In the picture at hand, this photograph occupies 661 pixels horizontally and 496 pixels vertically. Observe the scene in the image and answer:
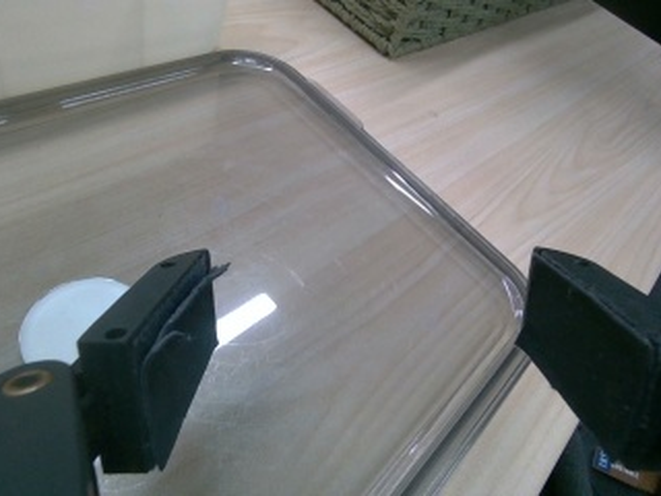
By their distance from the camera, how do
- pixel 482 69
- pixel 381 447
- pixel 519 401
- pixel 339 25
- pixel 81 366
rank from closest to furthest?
1. pixel 81 366
2. pixel 381 447
3. pixel 519 401
4. pixel 339 25
5. pixel 482 69

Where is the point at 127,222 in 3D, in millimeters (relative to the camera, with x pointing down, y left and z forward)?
(-9, 75, 163)

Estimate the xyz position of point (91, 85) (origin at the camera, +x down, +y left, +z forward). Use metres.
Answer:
(-0.071, 0.104, 0.193)

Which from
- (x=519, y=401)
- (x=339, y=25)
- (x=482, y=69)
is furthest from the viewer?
(x=482, y=69)

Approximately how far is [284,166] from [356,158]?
1.56 inches

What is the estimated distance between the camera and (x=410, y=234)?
20.4 centimetres

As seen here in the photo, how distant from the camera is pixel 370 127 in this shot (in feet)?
0.798

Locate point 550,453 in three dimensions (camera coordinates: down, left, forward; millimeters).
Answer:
(74, -79, 161)

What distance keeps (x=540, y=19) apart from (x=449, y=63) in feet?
0.573

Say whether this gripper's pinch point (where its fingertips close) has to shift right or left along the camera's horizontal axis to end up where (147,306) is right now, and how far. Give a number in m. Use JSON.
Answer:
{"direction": "left", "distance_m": 0.039}

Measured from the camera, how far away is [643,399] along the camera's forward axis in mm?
64

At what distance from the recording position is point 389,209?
209mm

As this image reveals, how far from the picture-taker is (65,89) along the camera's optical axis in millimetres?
187

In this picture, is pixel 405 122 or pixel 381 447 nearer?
pixel 381 447

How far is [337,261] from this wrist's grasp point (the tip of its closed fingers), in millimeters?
69

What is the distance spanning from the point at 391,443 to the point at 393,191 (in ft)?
0.382

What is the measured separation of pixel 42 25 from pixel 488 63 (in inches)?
11.24

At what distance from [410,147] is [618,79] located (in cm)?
27.3

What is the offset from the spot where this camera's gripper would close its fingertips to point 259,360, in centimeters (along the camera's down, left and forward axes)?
(3.0, 3.2, 3.5)

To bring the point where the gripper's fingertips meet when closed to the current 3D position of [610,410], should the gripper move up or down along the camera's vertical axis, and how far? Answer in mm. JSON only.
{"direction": "down", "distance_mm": 18}

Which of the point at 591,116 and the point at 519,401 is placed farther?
the point at 591,116

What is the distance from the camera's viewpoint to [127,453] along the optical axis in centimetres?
6.7

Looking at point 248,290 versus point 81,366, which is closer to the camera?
point 81,366

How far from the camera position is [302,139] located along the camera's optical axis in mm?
219

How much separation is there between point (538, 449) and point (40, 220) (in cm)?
19.3

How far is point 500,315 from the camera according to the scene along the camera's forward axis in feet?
0.628

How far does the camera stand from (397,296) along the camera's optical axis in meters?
0.182
